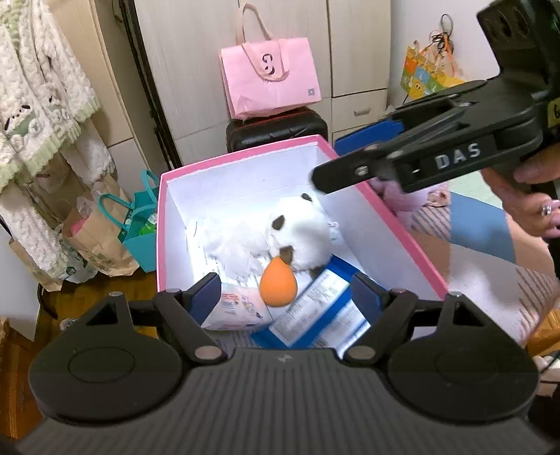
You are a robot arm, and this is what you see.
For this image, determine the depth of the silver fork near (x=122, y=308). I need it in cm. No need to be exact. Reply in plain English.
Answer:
I can't spot any silver fork.
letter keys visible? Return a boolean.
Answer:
False
What's the depth of pixel (x=273, y=304) in this frame, in cm? No need to be exact. Reply in plain English.
Answer:
The picture puts pixel (x=273, y=304) at a depth of 26cm.
I'd like the distance from the camera to pixel (x=106, y=202). I need it in cm. No need to be exact. Reply in plain English.
Answer:
The distance from the camera to pixel (x=106, y=202) is 84cm.
Where in the image can you see any box?
Answer:
(x=385, y=214)
